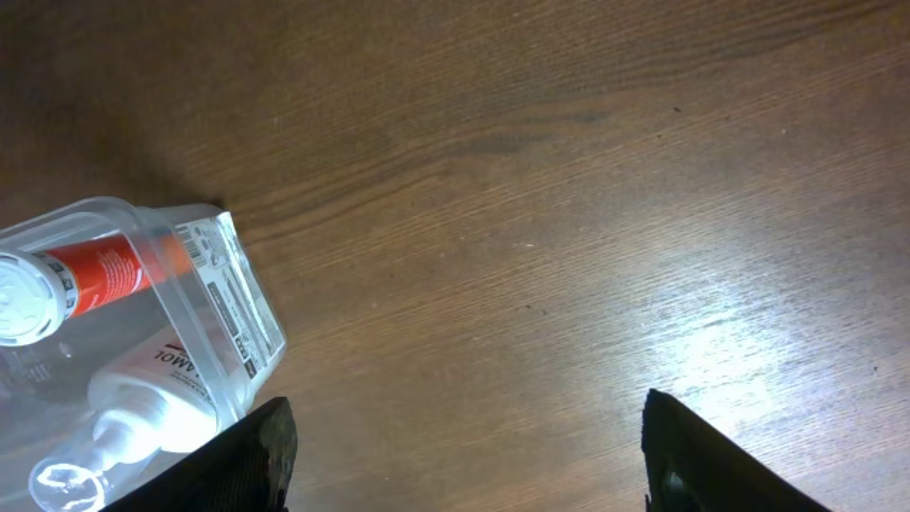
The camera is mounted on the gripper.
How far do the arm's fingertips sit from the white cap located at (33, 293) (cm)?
16.0cm
